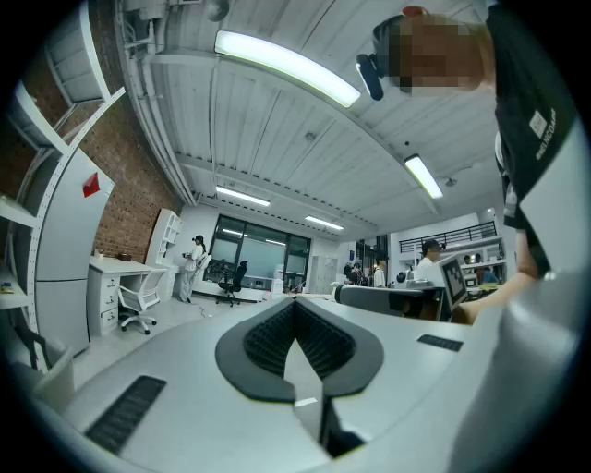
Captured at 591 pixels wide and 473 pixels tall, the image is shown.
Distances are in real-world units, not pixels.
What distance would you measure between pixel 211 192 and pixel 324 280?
14.721 feet

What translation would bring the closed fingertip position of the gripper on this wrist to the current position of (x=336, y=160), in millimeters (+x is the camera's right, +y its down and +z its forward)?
(656, -1172, 1846)

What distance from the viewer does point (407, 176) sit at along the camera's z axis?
166.5 centimetres

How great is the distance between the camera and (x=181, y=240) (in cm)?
322.8

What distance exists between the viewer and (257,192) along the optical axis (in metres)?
3.286

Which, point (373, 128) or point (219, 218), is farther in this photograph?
point (219, 218)

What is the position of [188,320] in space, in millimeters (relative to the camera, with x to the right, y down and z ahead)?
(-1695, 1418, 1728)

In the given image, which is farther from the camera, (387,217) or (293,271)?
(293,271)

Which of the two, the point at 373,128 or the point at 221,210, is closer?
the point at 373,128

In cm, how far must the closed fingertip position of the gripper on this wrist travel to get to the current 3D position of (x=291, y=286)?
492.5

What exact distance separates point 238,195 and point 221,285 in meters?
2.306

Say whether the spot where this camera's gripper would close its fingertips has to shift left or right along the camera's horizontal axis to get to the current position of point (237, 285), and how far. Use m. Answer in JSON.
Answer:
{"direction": "left", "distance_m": 1.450}

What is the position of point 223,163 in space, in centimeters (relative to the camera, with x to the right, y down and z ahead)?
(-131.9, -131.1, 229.7)

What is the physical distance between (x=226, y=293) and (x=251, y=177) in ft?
9.735

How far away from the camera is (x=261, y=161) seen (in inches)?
86.71

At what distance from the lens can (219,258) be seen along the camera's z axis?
3.914 m

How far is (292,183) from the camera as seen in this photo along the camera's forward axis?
2.695m

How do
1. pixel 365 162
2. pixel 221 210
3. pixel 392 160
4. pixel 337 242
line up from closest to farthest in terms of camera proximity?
pixel 392 160
pixel 365 162
pixel 221 210
pixel 337 242

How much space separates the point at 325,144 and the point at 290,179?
1024mm

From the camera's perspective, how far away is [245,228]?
4.473 m

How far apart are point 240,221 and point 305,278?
304.1 centimetres

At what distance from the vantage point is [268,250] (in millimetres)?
4676

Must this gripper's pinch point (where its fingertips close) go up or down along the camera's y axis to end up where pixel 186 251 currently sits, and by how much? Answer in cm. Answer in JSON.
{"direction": "down", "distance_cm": 46.3}

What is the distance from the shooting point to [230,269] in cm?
396.4

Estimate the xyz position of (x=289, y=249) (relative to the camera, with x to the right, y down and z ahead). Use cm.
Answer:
(-14.1, 61.0, 495.4)

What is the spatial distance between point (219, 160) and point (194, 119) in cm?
87.8

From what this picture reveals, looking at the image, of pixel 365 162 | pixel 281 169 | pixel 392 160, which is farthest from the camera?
pixel 281 169
